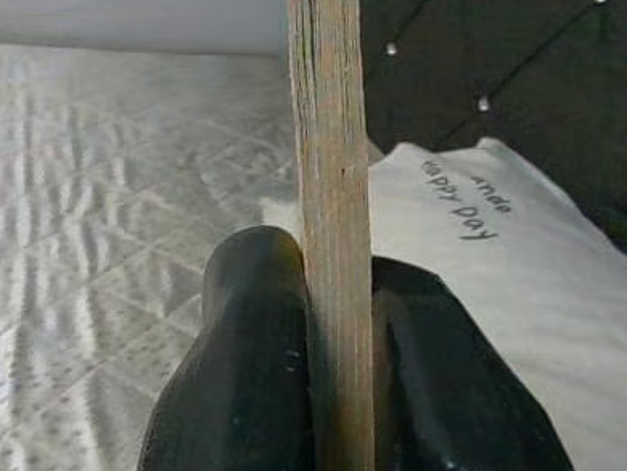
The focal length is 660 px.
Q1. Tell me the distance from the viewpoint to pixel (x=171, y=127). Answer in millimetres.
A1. 1088 millimetres.

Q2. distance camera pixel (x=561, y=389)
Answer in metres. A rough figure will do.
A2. 0.47 metres.

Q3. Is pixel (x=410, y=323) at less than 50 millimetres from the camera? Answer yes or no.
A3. No.

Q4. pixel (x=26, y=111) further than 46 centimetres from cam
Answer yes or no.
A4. Yes.

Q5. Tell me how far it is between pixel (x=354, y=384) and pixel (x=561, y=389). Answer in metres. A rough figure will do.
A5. 0.44 metres.

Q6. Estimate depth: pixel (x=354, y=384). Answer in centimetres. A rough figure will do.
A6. 8 centimetres.

